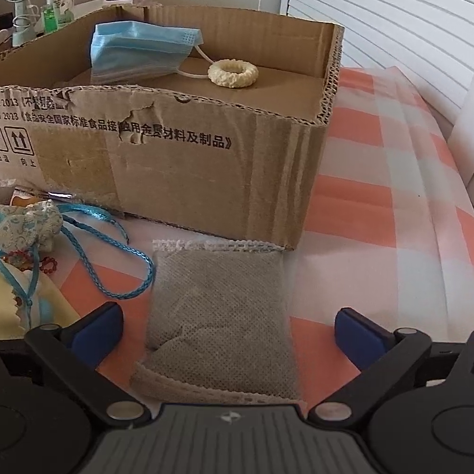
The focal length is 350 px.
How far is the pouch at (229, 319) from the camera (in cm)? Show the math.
Physical span ≈ 6.2 cm
Opposite edges: (148, 318), (287, 320)
Apparent span = √((287 − 148)² + (320 − 318)²) = 139 px
Distance from the camera = focal length × physical span / apparent span = 350 × 6.2 / 139 = 15.6 cm
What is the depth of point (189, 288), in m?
0.16
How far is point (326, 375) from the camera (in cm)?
13.7
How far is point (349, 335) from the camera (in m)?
0.12
